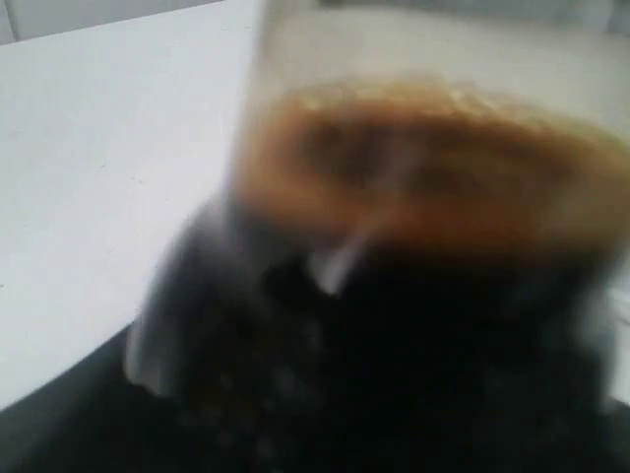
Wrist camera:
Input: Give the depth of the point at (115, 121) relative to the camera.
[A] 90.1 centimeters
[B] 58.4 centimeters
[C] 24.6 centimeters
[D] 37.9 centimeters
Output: [D] 37.9 centimeters
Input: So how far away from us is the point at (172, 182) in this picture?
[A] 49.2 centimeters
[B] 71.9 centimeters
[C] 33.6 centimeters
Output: [C] 33.6 centimeters
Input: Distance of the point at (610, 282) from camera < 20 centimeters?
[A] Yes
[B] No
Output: [B] No
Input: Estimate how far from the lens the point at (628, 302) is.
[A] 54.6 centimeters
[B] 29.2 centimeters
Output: [B] 29.2 centimeters
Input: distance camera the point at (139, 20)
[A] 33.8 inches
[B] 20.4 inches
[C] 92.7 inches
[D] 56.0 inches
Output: [B] 20.4 inches
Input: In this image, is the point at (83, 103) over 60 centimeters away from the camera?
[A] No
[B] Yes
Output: [A] No
